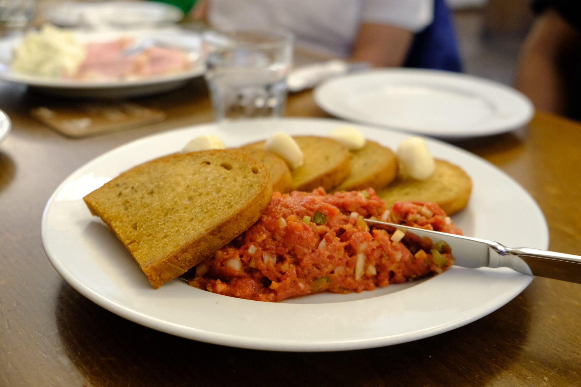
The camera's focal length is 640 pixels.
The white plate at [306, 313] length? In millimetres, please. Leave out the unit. 245
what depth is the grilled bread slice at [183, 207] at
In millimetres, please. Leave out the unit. 343
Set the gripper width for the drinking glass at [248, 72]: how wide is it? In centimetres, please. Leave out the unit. 7.4
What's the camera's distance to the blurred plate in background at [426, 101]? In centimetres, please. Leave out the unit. 62.0
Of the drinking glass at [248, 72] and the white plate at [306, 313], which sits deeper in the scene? drinking glass
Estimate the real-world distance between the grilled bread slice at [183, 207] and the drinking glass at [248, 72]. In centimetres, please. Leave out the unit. 23.0
